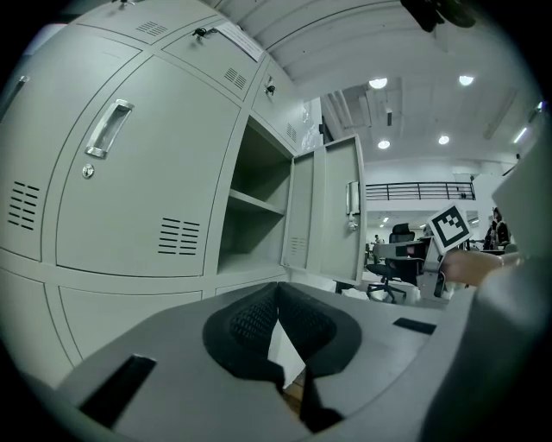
Prompt: Are the camera and the spot at pixel (236, 199) separated by more than 6.2 inches?
a: No
b: Yes
Response: b

Prompt: In this picture, how far from the camera is the spot at pixel (334, 124)?
a: 36.7 inches
b: 18.4 inches
c: 73.2 inches
d: 146.0 inches
Response: d

Prompt: What is the depth value of the spot at pixel (244, 300)?
a: 1.9 inches
b: 3.0 inches
Response: b

Prompt: I'm checking: the spot at pixel (241, 177) further than 10 inches from the camera?
a: Yes
b: No
Response: a

Prompt: Find the distance between the spot at pixel (244, 300) and the spot at pixel (203, 149).
a: 5.4 inches
b: 11.0 inches
Response: b

Prompt: Looking at this photo, what's the depth of the spot at pixel (386, 184)?
a: 96.9 inches
b: 44.7 inches
c: 20.6 inches
d: 210.2 inches
Response: d

Prompt: Does the spot at pixel (203, 149) fall at a range of less than 4 inches from the camera?
a: No
b: Yes
Response: a

Prompt: How far does the spot at pixel (168, 228) lie from the point of view of this shot?
a: 7.3 inches
b: 10.7 inches
Response: a

